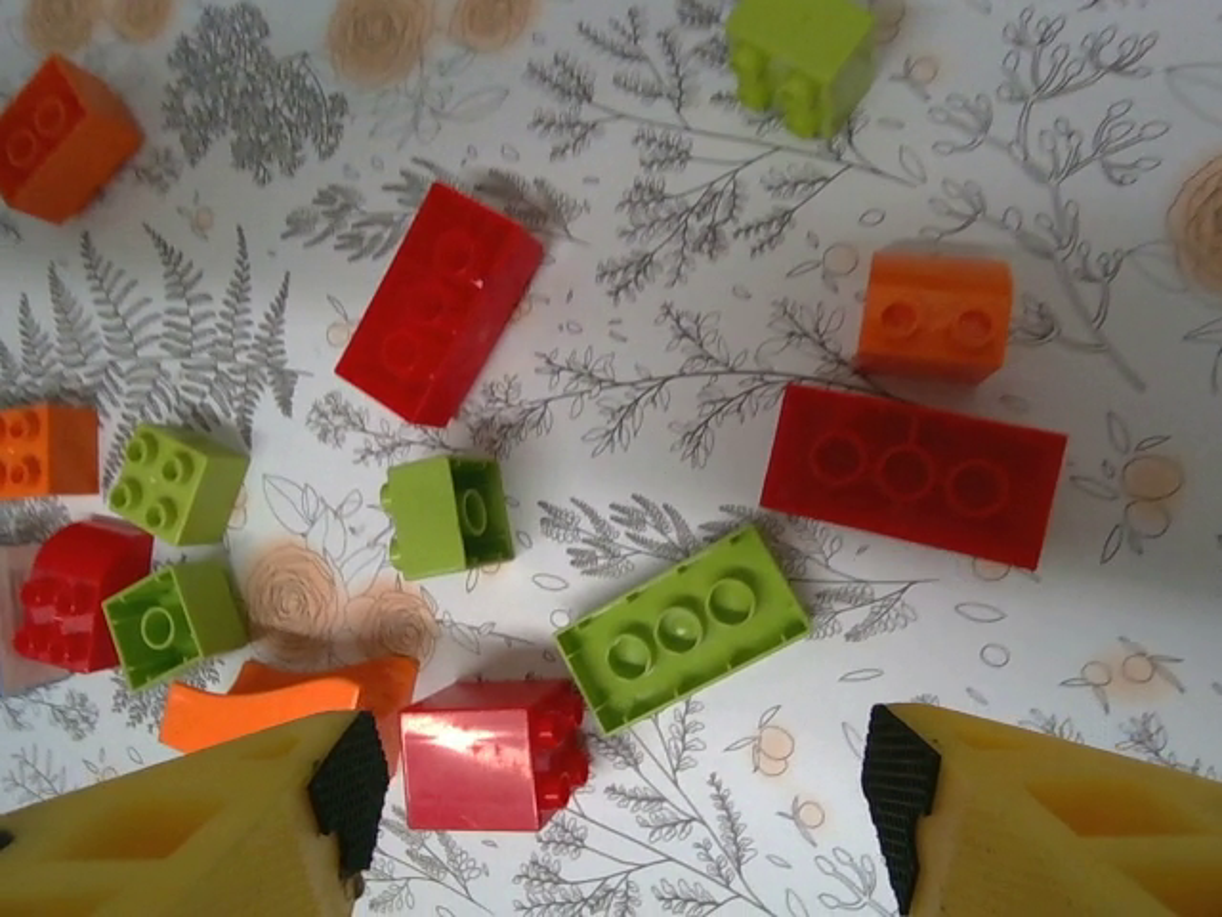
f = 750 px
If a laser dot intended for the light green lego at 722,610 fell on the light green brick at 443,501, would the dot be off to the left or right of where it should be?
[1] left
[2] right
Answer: [1] left
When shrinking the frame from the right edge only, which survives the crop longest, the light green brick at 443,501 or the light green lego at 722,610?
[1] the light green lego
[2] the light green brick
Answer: [2] the light green brick
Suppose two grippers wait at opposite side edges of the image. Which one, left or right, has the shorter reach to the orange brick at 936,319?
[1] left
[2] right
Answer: [2] right
